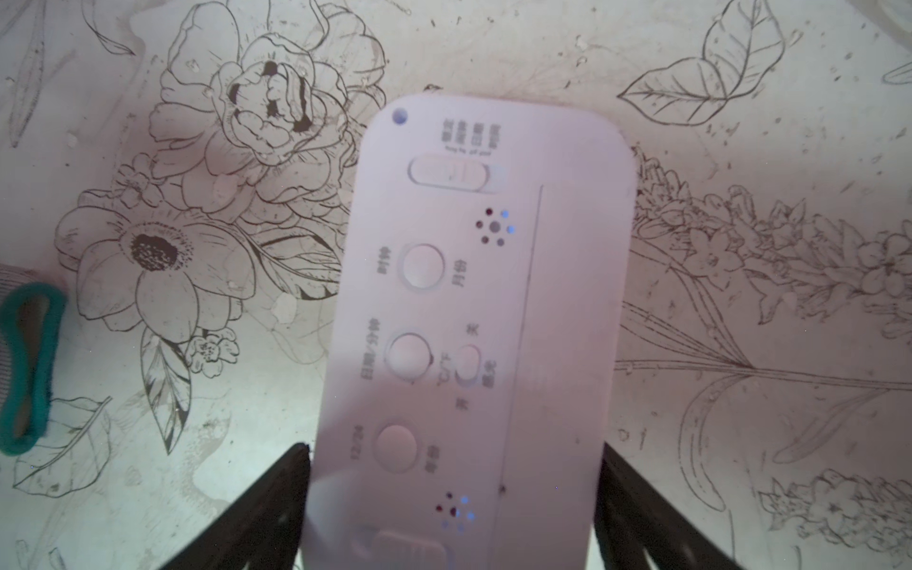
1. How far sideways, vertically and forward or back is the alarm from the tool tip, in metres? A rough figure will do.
Right 0.01 m; up 0.04 m; forward 0.01 m.
